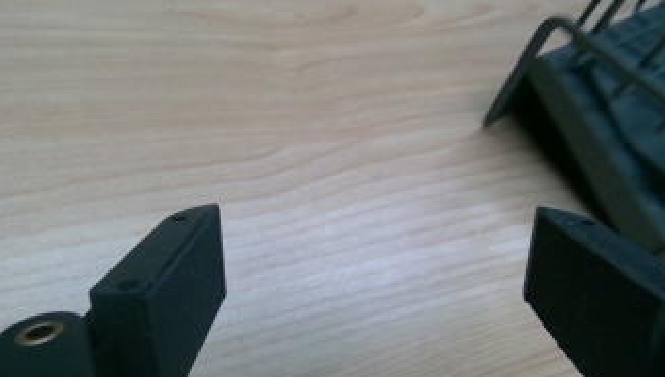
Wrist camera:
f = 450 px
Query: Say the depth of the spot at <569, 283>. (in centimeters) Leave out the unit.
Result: 8
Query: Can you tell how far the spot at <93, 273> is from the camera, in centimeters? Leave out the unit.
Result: 14
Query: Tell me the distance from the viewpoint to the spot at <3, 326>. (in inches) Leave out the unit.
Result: 5
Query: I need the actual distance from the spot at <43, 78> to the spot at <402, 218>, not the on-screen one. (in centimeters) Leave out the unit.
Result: 16
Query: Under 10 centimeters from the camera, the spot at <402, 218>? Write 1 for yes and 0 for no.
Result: 0
